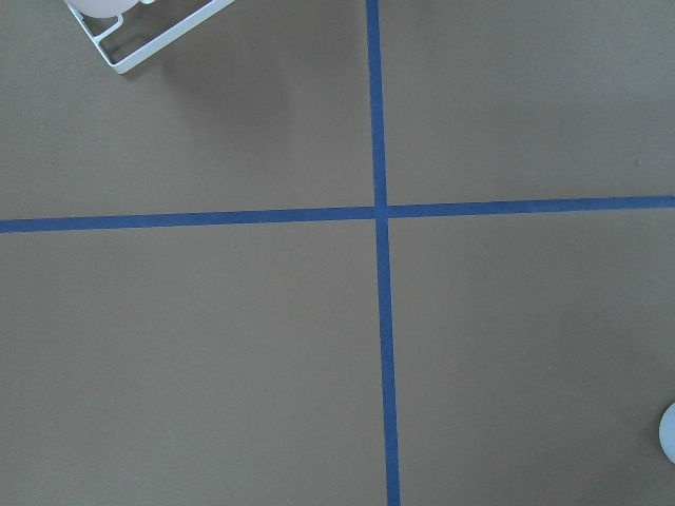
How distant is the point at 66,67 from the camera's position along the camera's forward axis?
0.40 m

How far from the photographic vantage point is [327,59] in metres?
0.40

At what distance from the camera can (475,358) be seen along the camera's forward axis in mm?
384

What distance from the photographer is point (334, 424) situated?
1.252ft

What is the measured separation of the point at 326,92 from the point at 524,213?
18.5cm

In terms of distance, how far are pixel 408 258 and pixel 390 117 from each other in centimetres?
11.4

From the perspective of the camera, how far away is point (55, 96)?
39.4 centimetres

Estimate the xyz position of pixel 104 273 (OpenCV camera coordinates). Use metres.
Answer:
(-0.184, 0.014, 0.387)

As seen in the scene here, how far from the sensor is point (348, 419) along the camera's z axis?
38.2 cm

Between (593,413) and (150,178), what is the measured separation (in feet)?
1.29

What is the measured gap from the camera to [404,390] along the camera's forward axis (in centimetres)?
38.3

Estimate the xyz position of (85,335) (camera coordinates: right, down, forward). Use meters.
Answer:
(-0.198, 0.063, 0.385)

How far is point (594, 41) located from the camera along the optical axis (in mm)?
395

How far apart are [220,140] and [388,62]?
0.15m

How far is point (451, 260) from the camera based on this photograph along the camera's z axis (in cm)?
38.7

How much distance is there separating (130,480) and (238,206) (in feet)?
0.75

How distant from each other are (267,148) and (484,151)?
0.17 metres

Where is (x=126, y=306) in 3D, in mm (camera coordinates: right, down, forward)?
(-167, 40, 386)
